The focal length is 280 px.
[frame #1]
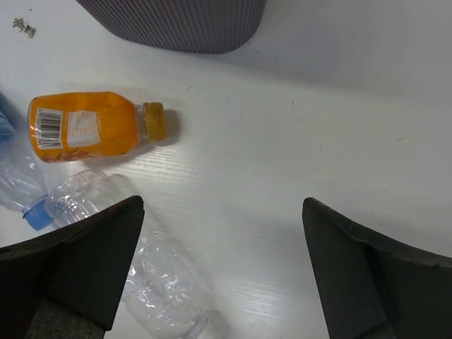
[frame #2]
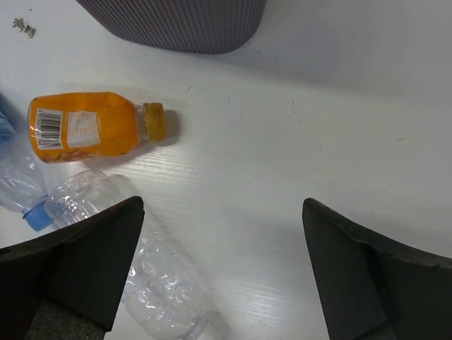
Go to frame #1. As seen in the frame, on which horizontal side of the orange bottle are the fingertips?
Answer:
right
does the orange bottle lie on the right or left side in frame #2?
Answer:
left
